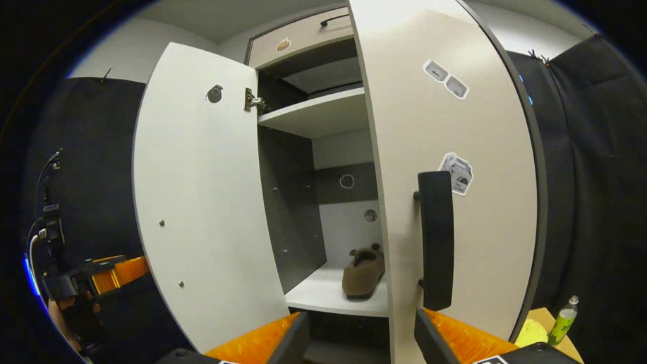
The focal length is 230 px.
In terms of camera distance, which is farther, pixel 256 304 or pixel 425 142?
pixel 256 304

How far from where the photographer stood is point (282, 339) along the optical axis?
0.306 ft

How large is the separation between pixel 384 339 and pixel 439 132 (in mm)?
577

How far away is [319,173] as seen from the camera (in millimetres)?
718

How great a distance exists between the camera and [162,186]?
26.4 centimetres

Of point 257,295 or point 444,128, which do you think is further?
point 257,295

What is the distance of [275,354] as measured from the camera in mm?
77

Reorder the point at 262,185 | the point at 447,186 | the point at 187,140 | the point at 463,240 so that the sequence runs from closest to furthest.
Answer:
the point at 447,186 < the point at 463,240 < the point at 187,140 < the point at 262,185

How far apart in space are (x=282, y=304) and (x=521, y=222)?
493 millimetres

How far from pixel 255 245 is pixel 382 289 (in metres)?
0.29

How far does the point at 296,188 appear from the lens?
1.982 feet

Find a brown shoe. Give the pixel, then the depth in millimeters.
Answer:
(363, 274), 424 millimeters

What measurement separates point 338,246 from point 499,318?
532mm

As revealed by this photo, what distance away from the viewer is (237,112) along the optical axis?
0.41 m

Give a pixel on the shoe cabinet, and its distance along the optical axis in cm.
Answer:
[319, 115], 49.5 cm

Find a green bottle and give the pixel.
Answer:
(564, 319)

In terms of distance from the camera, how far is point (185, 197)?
0.978 ft

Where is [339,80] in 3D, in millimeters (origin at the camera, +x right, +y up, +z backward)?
(37, 346, -616)

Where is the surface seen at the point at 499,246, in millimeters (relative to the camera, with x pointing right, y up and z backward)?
(243, -93, -232)

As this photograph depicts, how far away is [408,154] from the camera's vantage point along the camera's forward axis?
0.830 ft
